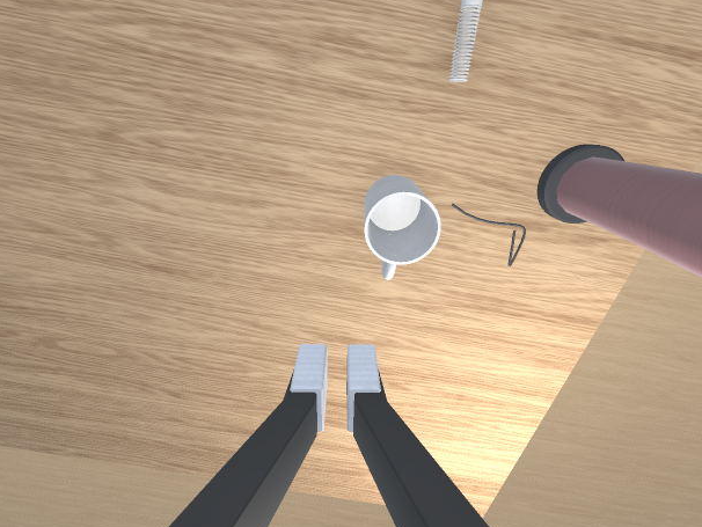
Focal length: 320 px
1. For this image, determine the depth of the mug located at (400, 222).
40.6 cm
2. For this image, determine the depth of the bolt located at (466, 33).
30.7 cm
3. For this image, determine the depth of pixel (428, 381).
51.6 cm
4. For this image, determine the depth of pixel (520, 233).
40.9 cm
